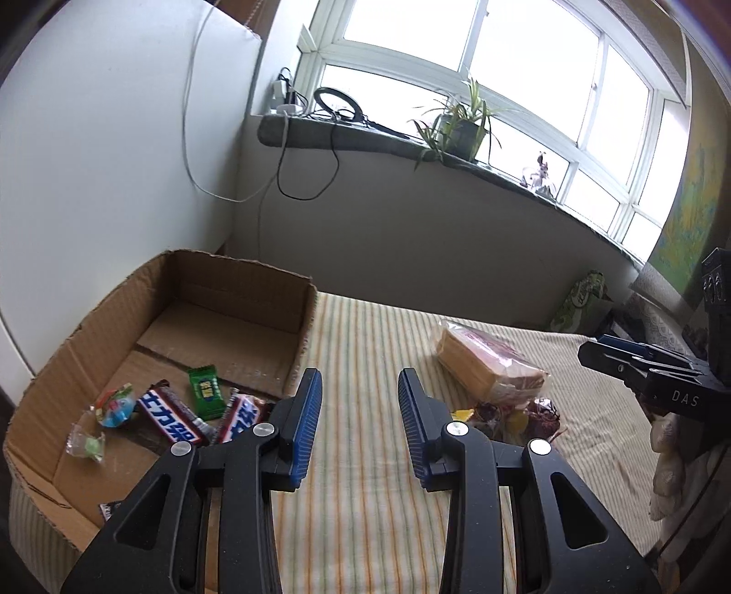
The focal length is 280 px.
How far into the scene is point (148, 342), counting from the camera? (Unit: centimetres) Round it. 21 cm, roughly.
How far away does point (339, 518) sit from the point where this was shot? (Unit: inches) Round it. Roughly 6 in.
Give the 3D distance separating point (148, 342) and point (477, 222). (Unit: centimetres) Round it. Looks like 74 cm.
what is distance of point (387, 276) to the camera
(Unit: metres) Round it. Approximately 0.76 m.
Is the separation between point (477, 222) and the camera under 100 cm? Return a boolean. true
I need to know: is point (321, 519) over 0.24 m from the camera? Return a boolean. false
